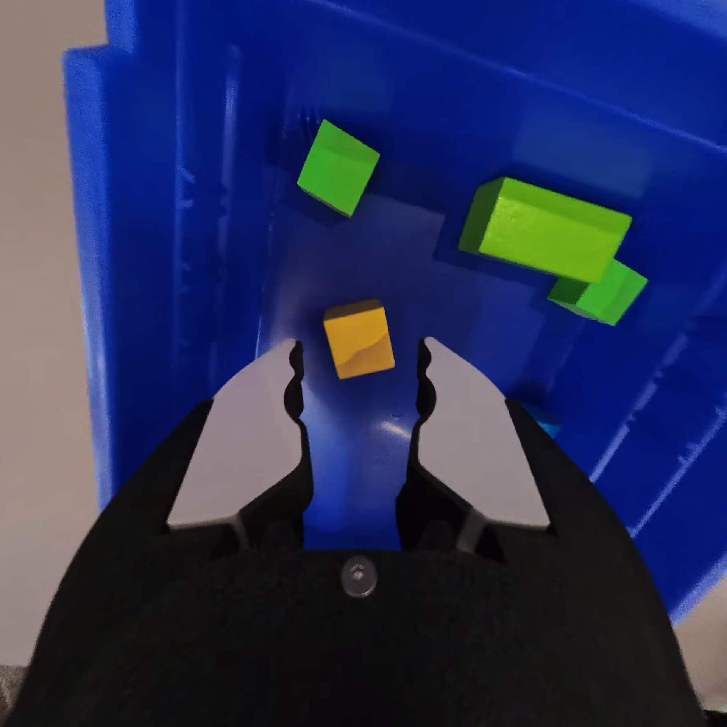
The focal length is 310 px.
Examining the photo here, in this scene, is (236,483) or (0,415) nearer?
(236,483)

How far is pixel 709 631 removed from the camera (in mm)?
312

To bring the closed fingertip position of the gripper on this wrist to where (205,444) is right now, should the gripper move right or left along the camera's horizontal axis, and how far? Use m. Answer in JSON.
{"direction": "left", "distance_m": 0.038}

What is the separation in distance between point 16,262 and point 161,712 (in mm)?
214

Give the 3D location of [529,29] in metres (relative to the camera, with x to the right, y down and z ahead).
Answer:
(0.035, -0.069, 0.063)

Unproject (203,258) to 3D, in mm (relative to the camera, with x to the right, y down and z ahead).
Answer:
(-52, -34, 99)

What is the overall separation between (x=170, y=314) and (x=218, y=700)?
86mm

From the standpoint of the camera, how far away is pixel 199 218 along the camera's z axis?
0.300 feet

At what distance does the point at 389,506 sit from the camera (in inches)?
8.93

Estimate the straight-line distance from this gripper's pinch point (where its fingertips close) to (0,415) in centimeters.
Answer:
22.7

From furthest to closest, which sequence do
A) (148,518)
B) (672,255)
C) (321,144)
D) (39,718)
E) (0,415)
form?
(0,415) > (672,255) > (321,144) > (148,518) > (39,718)

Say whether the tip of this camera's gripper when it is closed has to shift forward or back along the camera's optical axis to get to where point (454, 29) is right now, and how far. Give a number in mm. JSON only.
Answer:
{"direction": "back", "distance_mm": 76}

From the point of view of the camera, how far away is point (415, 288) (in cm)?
16.8

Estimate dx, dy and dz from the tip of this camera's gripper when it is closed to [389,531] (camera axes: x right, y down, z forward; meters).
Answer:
(0.021, 0.140, 0.093)

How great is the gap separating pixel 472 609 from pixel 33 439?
269mm

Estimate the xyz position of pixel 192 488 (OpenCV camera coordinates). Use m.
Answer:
(-0.037, 0.027, 0.066)

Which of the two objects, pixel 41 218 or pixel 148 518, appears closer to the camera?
pixel 148 518

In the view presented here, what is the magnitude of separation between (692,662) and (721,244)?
1.569 feet

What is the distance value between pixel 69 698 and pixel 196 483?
3.3cm

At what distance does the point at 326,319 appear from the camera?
14.6 cm

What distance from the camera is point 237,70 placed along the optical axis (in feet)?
0.30

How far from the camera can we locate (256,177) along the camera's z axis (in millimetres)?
123

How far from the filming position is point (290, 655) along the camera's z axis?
1.62 inches

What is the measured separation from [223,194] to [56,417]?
189mm

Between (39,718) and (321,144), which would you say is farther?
(321,144)

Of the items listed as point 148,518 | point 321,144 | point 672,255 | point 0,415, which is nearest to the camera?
point 148,518

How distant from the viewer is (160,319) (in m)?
0.09
